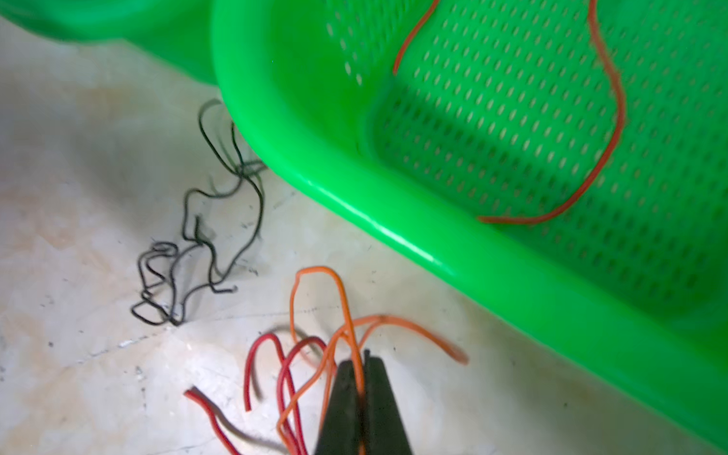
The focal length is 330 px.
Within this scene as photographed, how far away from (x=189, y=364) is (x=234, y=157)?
0.112 meters

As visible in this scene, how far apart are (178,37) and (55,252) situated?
162mm

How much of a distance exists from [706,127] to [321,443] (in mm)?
225

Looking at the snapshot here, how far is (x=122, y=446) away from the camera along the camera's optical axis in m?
0.179

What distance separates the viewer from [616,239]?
0.162 metres

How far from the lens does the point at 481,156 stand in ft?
0.579

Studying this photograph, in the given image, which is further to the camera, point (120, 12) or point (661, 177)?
point (661, 177)

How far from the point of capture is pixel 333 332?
0.175 meters

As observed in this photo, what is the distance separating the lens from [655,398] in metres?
0.073

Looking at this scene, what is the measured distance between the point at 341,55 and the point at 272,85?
0.226 ft

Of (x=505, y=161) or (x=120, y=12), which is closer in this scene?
(x=120, y=12)

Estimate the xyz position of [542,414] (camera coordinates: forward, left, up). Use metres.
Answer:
(0.158, -0.083, -0.080)

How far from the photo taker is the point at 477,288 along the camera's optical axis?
7.9 centimetres

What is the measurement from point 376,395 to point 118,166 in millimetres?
220

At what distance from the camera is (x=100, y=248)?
0.199 meters

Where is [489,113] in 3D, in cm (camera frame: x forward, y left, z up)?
(17.9, -7.0, 6.0)

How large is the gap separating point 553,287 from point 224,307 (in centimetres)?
16.5

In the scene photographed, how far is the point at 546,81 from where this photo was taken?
0.585ft

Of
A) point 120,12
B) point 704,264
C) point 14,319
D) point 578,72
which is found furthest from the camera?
point 14,319

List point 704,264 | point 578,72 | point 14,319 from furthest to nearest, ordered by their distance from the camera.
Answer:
point 14,319 → point 578,72 → point 704,264

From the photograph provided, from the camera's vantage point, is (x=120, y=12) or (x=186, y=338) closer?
(x=120, y=12)

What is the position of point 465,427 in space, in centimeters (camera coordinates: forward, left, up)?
(16.1, -4.8, -8.8)

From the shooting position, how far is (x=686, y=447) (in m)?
0.150
